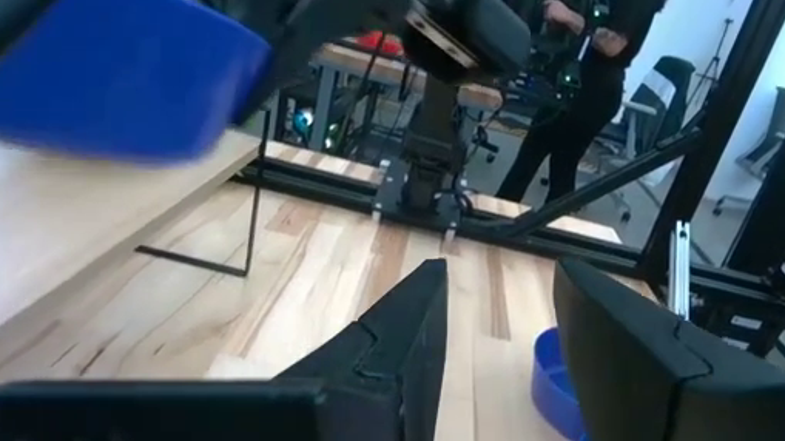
> The blue bowl at (554, 397) — how much sideways and how much up or down to line up, in m?
Right: 0.070m, down: 0.254m.
> If we only count the gripper's forward direction, how far is the blue bowl at (554, 397) from the fingertips, in m?
0.249m.
